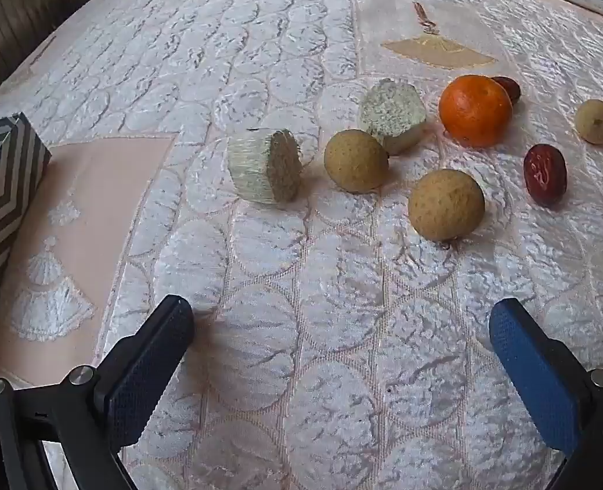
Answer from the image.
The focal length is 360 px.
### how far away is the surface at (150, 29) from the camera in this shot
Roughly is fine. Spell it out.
Two hundred forty-six millimetres

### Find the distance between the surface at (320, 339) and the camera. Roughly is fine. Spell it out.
One hundred thirteen millimetres

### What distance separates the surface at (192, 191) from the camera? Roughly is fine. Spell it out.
One hundred forty-seven millimetres

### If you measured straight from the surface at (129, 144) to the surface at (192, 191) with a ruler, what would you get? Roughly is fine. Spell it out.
Fifty-seven millimetres

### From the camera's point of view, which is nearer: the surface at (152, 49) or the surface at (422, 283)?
The surface at (422, 283)

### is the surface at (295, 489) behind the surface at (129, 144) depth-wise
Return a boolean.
False

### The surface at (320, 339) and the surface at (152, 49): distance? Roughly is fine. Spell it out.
Two hundred thirty-eight millimetres

